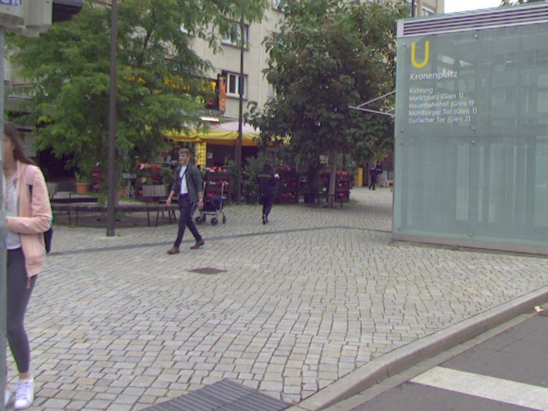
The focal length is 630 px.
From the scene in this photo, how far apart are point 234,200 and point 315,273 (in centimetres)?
1315

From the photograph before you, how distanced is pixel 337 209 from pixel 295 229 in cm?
733

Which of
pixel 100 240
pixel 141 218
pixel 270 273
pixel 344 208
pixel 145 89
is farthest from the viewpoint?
pixel 344 208

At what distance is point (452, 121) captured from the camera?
40.2 ft

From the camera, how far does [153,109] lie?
1311 cm

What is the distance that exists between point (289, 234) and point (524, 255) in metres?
4.96

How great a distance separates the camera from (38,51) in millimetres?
15185

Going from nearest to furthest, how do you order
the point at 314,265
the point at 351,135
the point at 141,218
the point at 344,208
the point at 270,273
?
the point at 270,273 < the point at 314,265 < the point at 141,218 < the point at 351,135 < the point at 344,208

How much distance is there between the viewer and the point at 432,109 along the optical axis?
12.5 m

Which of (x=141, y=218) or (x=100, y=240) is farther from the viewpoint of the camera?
(x=141, y=218)

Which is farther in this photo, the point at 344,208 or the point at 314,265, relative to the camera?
the point at 344,208

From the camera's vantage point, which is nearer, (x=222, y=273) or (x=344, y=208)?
(x=222, y=273)

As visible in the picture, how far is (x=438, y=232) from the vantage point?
12503 mm

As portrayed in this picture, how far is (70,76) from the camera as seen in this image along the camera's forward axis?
1467 centimetres

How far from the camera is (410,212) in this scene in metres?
12.8

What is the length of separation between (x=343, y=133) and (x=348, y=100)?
1125 mm

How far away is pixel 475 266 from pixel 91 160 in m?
8.84

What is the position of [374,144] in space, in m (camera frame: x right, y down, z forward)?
(3.33, -1.96, 21.01)

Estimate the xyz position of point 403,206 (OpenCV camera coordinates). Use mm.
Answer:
(2632, 13, 12957)

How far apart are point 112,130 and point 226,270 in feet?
14.4

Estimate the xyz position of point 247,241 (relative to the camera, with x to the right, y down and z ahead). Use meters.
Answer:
(-0.52, 0.68, 12.73)

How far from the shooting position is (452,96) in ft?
40.0

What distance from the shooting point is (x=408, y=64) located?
12.7 meters
